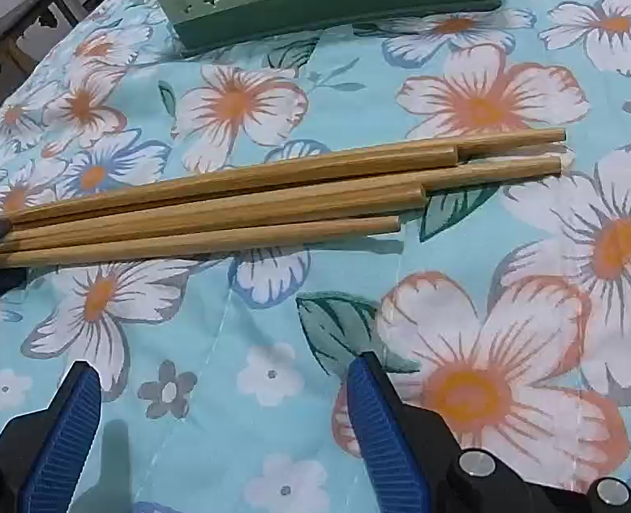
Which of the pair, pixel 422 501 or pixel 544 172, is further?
pixel 544 172

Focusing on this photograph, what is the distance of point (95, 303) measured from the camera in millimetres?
161

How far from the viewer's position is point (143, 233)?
0.173 m

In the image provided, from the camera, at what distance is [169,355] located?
13.8 cm

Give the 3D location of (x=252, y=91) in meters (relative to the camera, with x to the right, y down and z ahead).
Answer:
(-0.025, -0.071, 0.205)

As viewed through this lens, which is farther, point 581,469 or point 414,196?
point 414,196

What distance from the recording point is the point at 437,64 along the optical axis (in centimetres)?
18.0

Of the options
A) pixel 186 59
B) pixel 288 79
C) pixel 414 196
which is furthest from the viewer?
pixel 186 59

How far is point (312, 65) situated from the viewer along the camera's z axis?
0.205 m

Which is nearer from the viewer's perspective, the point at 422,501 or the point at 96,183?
the point at 422,501

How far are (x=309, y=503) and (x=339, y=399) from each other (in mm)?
26

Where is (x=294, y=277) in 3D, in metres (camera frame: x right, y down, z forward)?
(-0.006, 0.006, 0.143)

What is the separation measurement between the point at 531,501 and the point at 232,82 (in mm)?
198

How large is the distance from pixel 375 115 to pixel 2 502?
16.3 cm

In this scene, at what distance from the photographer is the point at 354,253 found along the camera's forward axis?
143 mm

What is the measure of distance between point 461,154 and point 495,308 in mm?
54

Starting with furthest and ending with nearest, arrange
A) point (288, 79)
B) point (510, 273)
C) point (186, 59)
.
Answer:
point (186, 59) > point (288, 79) > point (510, 273)

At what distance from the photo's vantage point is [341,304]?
0.133 metres

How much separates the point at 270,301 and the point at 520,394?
73mm

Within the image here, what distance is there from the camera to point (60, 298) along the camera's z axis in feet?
0.559

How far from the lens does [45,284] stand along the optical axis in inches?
7.03

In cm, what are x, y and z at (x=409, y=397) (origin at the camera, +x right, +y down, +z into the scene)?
(2.2, 3.2, 11.2)
